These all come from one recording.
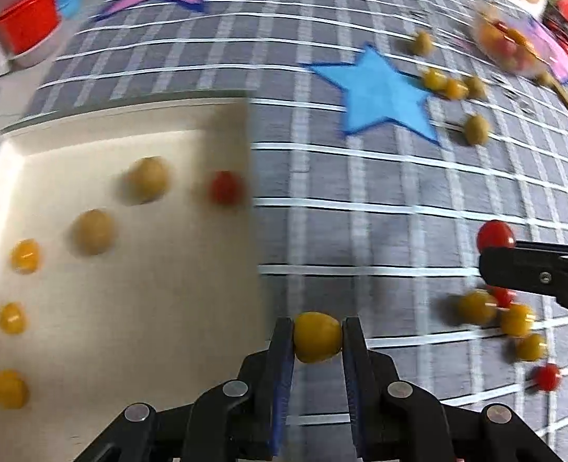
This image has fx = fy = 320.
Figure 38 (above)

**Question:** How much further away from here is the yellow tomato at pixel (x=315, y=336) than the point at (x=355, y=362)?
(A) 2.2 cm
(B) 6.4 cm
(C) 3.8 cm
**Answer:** A

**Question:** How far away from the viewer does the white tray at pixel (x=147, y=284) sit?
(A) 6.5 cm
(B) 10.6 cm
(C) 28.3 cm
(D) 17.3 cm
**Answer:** D

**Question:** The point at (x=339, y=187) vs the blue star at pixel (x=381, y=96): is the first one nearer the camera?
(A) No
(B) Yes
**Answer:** B

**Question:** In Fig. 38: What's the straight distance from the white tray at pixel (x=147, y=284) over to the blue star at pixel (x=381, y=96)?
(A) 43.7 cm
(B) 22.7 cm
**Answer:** B

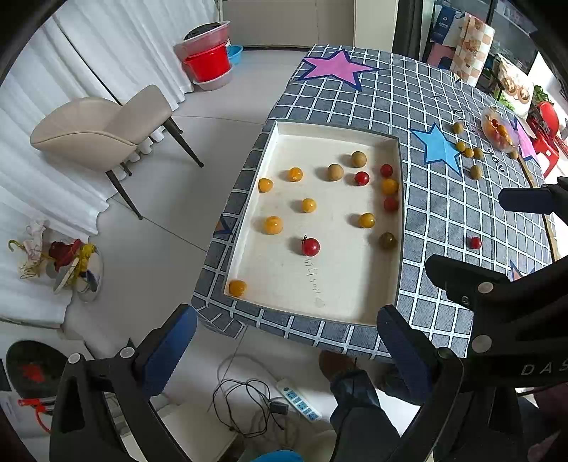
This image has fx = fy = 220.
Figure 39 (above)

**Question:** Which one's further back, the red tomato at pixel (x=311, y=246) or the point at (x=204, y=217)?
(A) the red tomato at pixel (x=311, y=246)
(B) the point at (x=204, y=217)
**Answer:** B

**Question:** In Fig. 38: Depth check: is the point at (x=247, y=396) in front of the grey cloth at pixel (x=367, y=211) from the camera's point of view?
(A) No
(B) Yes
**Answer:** B

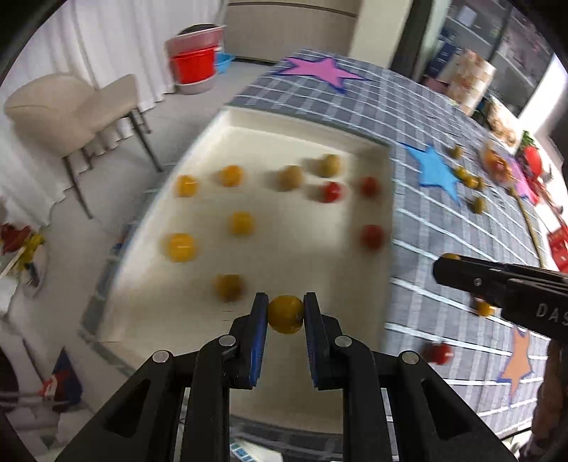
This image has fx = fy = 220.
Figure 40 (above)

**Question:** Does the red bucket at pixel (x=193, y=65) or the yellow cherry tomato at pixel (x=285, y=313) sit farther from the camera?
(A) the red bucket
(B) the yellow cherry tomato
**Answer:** A

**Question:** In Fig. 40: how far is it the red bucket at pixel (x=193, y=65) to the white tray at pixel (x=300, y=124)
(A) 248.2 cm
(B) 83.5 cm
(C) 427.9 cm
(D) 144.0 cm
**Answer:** D

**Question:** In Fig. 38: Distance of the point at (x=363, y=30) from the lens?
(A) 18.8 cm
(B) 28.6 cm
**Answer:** B

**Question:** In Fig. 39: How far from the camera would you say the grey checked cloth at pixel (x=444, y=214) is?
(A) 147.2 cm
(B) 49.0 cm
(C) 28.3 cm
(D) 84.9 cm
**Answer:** C

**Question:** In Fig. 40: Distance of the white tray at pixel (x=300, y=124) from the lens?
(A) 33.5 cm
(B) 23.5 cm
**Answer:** B

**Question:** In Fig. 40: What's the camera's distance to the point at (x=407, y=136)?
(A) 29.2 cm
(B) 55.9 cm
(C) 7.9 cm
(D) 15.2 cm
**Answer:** A

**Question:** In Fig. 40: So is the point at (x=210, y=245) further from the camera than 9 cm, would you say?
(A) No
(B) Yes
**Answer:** B

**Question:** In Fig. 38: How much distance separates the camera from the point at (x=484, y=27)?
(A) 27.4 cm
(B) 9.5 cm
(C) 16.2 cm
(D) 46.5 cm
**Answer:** A

